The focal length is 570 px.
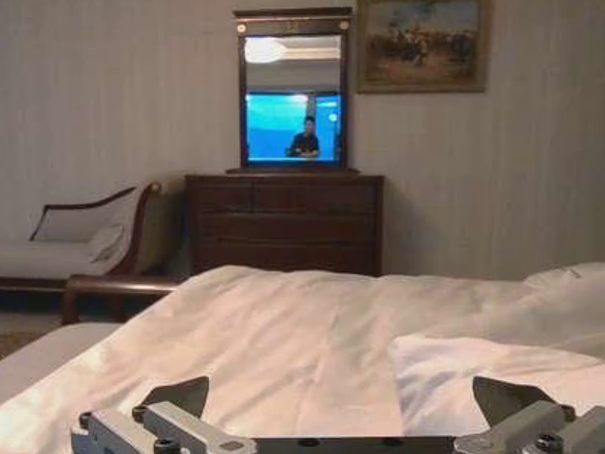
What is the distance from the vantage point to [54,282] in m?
3.274

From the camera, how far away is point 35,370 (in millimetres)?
1464

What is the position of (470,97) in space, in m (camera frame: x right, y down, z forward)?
(1.035, -0.788, 3.552)

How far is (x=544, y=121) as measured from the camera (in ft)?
11.535

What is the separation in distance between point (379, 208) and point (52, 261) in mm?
1887

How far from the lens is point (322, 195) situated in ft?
10.662

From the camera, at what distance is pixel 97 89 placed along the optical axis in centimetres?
381.7

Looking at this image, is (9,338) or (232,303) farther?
(9,338)

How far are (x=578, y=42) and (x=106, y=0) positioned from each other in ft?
9.619

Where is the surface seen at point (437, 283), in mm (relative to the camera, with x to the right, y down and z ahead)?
(404, 171, 1706)

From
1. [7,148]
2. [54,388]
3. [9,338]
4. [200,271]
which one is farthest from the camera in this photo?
[7,148]

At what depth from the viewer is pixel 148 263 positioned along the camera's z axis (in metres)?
3.331

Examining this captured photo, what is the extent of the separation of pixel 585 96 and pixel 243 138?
2108mm

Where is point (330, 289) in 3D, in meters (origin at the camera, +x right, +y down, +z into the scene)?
(0.078, 0.176, 1.596)

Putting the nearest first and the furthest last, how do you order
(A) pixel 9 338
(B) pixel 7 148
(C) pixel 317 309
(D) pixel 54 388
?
(D) pixel 54 388 < (C) pixel 317 309 < (A) pixel 9 338 < (B) pixel 7 148

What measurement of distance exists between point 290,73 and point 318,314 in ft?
8.411

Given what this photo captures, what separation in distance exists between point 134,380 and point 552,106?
3271 millimetres

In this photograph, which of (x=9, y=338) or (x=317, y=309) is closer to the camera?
(x=317, y=309)

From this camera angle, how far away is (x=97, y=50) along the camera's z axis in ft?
12.432

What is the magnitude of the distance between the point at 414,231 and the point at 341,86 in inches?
40.17

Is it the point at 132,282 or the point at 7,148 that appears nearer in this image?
the point at 132,282

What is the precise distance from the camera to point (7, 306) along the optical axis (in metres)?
3.564

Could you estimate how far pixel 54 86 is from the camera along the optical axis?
385.0 cm
